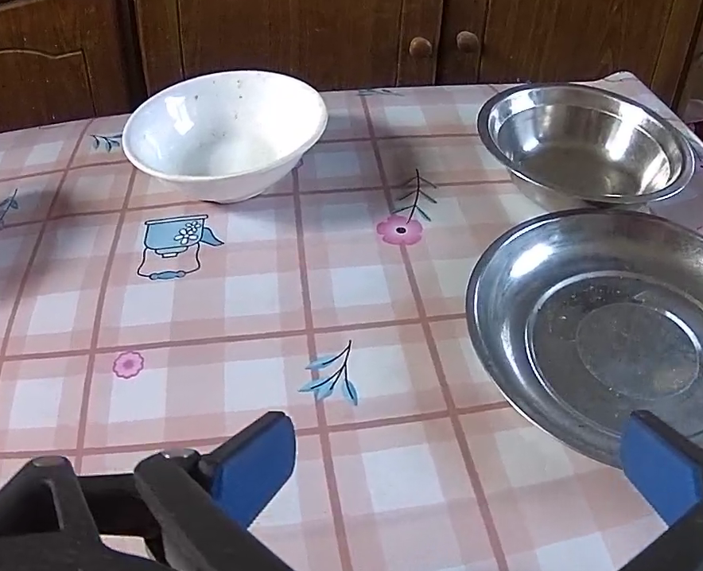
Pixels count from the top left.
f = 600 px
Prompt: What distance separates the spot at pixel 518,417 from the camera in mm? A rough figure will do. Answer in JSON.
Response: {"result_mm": 296}

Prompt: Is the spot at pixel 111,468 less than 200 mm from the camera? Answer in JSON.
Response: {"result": false}

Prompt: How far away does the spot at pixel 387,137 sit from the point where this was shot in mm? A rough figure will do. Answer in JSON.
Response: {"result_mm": 493}

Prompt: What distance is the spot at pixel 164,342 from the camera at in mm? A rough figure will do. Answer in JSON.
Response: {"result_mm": 338}

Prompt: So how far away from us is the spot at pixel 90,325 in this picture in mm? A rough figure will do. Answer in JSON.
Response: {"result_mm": 348}

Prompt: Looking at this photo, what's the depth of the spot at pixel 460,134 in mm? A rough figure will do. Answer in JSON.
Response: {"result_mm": 499}

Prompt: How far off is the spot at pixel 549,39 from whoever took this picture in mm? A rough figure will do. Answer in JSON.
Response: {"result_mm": 692}

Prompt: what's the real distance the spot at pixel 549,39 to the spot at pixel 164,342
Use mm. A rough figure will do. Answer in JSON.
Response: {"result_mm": 617}

